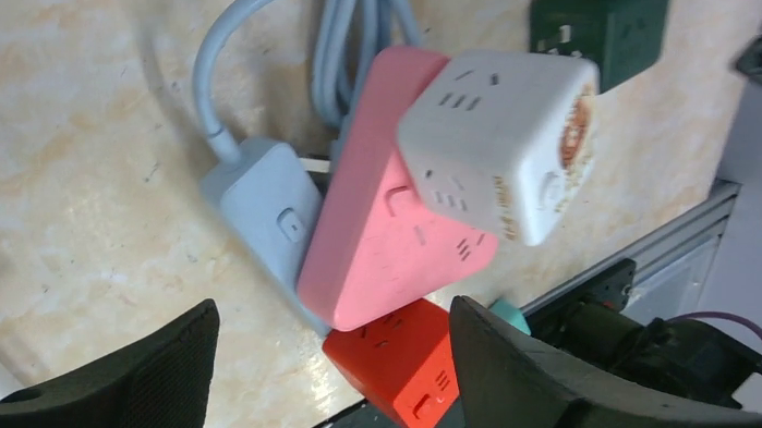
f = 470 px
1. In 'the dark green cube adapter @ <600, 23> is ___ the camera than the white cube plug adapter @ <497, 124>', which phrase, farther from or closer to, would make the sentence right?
farther from
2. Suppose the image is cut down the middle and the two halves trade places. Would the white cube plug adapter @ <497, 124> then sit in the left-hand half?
yes
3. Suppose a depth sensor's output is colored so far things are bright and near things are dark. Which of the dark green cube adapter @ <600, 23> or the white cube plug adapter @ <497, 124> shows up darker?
the white cube plug adapter
